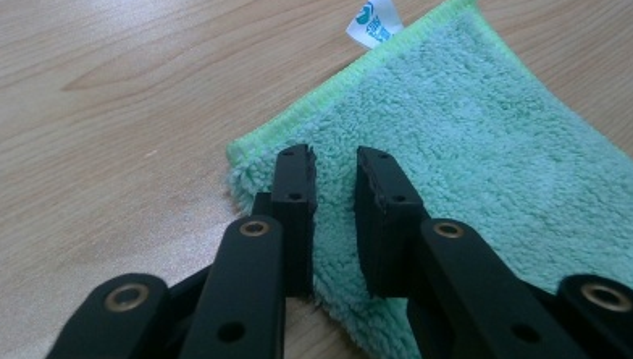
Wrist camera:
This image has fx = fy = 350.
Give me the range from the camera to the white label at (x=375, y=16). Answer: 0.141 meters
How far does the camera sit from pixel (x=49, y=330)? Answer: 0.088 meters
Let me know the depth of pixel (x=91, y=152). Answer: 0.108 meters
How far is pixel (x=525, y=67) from the white label at (x=375, y=16)? Answer: 0.072 meters
Determine whether pixel (x=157, y=16) or pixel (x=243, y=170) is closer to the camera. Answer: Pixel (x=243, y=170)
Pixel (x=567, y=55) to pixel (x=243, y=170), how far? Answer: 0.162 meters
What is the depth value of pixel (x=525, y=67)? Answer: 0.157 meters
